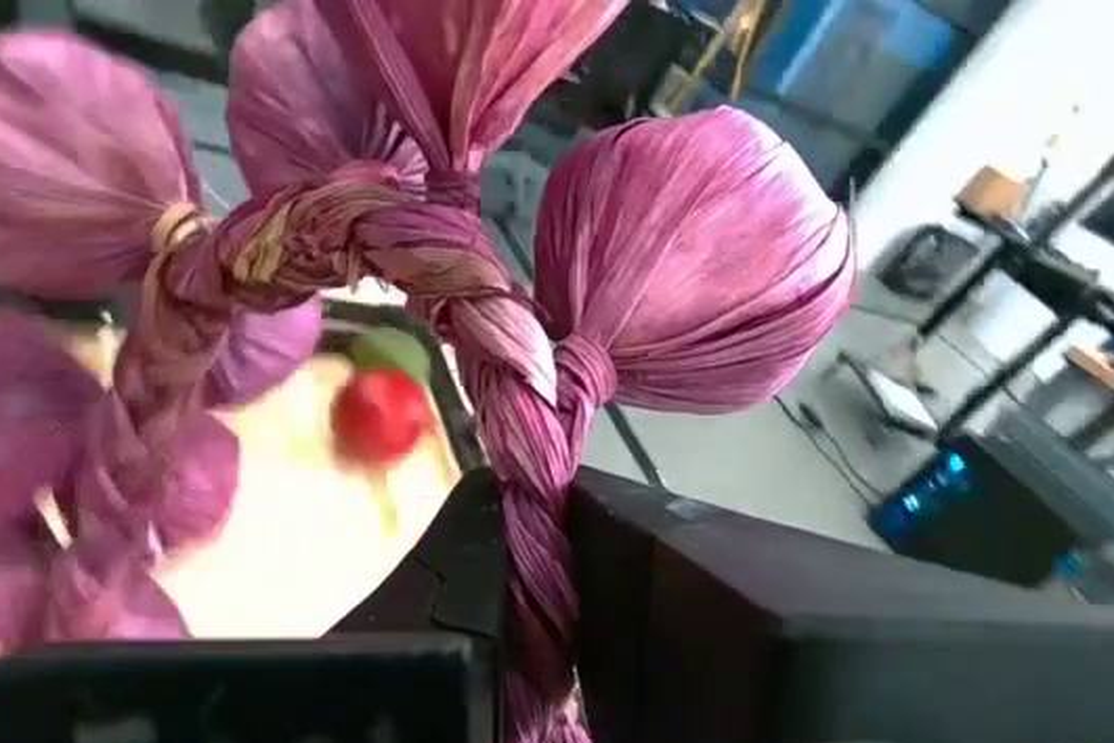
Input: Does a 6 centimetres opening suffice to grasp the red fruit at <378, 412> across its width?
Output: no
